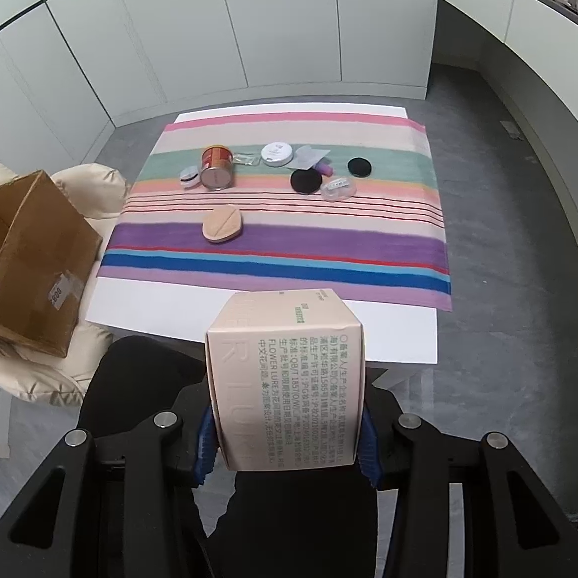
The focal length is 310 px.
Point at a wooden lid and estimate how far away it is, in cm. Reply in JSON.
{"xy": [222, 224], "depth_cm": 48.7}
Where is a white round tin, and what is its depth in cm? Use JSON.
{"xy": [277, 154], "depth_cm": 53.5}
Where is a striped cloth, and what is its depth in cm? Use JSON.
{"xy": [282, 248], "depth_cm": 46.4}
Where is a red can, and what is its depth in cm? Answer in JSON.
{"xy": [216, 168], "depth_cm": 49.2}
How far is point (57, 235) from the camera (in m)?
0.46
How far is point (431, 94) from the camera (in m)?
1.34
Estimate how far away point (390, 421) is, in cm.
7.9
